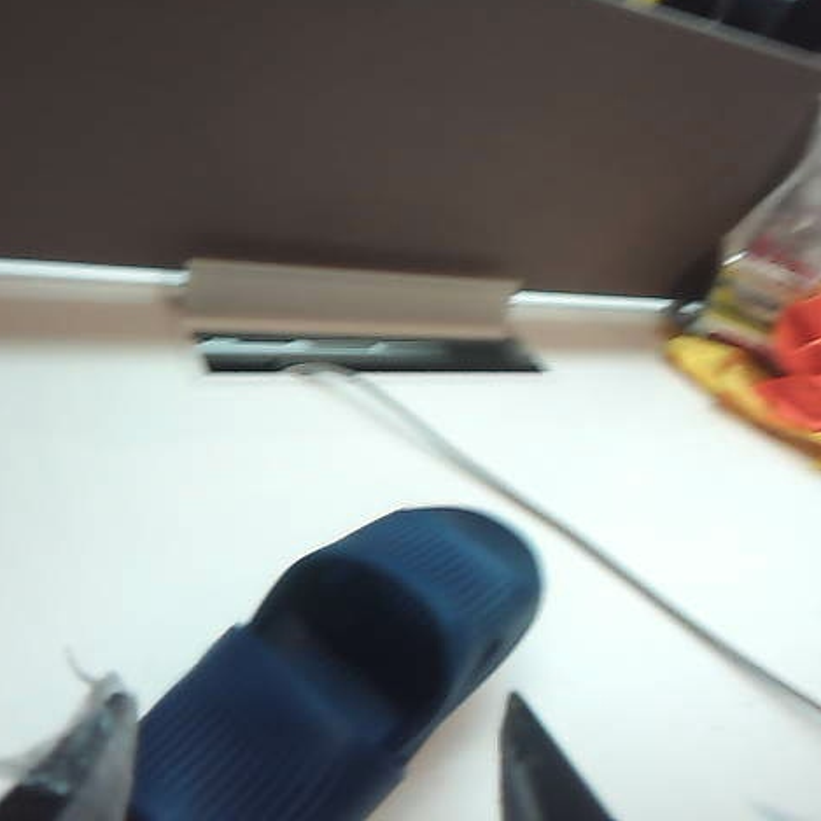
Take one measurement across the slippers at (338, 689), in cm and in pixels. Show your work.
Real size ≈ 10.3 cm
Edge pixels: (256, 611), (411, 758)
Size in pixels = √((411 - 256)² + (758 - 611)²) = 214 px
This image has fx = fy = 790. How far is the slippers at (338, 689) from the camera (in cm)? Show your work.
Distance = focal length × real size / size in pixels = 790 × 10.3 / 214 = 38.0 cm
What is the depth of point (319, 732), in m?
0.355
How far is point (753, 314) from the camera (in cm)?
93.3
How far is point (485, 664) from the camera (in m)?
0.420
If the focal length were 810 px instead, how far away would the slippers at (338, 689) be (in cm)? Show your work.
Distance = focal length × real size / size in pixels = 810 × 10.3 / 214 = 39.0 cm
